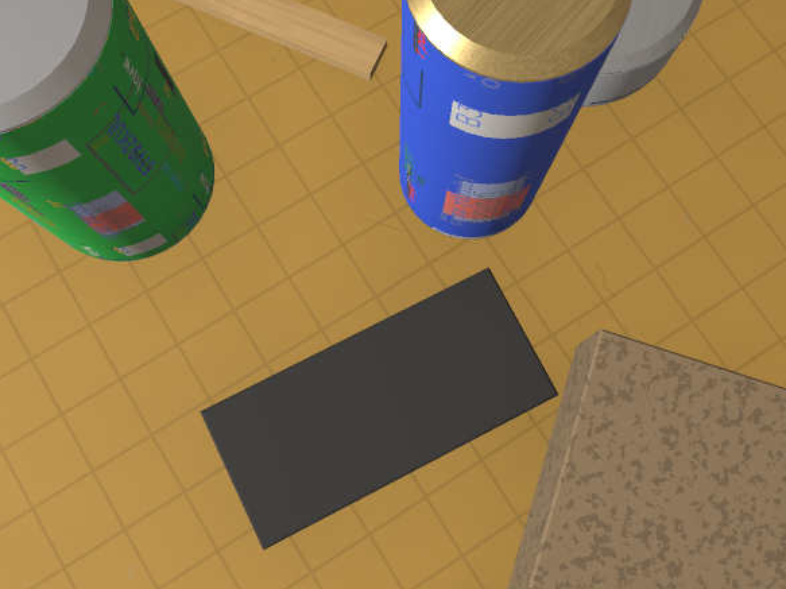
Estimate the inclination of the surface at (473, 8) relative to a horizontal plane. 0 deg
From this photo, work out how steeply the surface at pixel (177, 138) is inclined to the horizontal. 90 deg
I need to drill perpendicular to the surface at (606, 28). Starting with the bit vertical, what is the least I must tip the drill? 44 deg
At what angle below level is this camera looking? 78 deg
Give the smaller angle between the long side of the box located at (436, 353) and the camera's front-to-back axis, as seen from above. 63 deg
